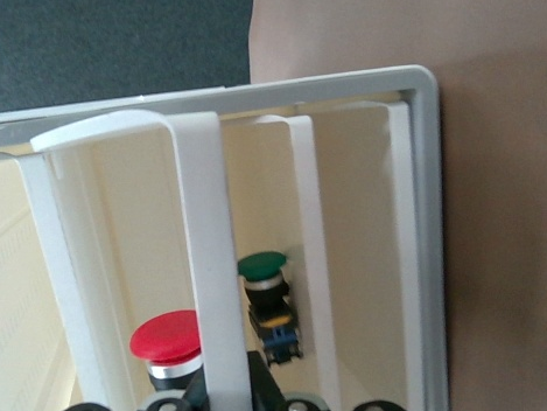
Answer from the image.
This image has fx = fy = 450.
- What is the distance between the green-capped button at (265, 285) and pixel (208, 179), measured point to point (inches)? Format: JSON
- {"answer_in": 8.1}
- If I'm looking through this camera, how far away is pixel (405, 397) (inches)? Format: JSON
- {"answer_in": 12.6}
- Distance of the green-capped button at (265, 285) from the lens (inches)? Format: JSON
- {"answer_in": 12.5}
- What's the camera depth reading for pixel (321, 270) (inches)? Format: JSON
- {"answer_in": 10.1}
- Who's farther from the camera here, pixel (490, 334) or pixel (530, 96)? Format: JSON
- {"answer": "pixel (490, 334)"}
- Report the depth value at pixel (176, 409). Report lengths in inches. Format: JSON
- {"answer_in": 4.6}
- Is pixel (208, 179) located more distant from the camera compared to pixel (521, 343)? Format: JSON
- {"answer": false}
